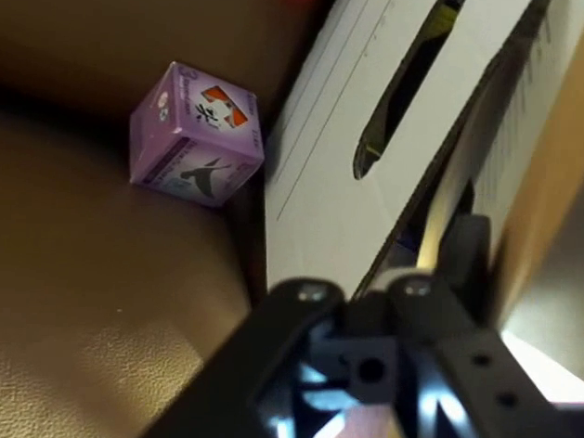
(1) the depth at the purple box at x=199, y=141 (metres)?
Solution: 0.425 m
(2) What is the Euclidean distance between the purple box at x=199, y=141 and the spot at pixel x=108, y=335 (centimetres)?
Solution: 14.0 cm
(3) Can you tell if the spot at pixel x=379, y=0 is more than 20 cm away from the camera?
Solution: Yes
